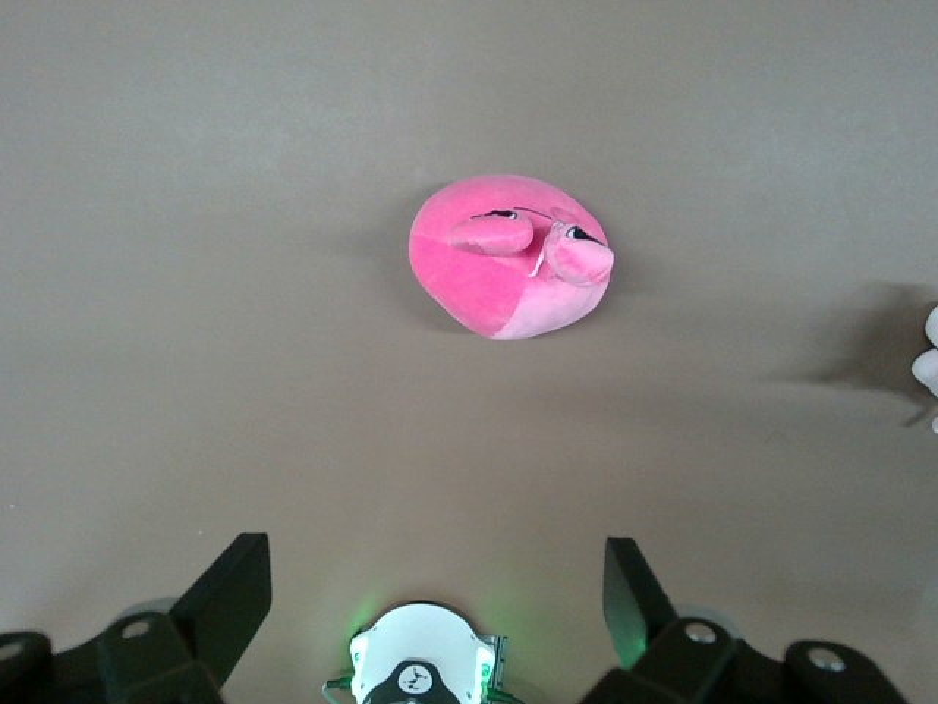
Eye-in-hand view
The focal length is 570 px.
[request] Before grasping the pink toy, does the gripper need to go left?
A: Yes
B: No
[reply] B
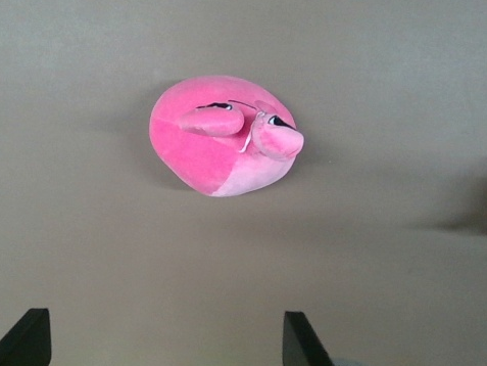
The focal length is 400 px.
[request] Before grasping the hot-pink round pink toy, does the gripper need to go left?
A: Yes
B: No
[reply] B
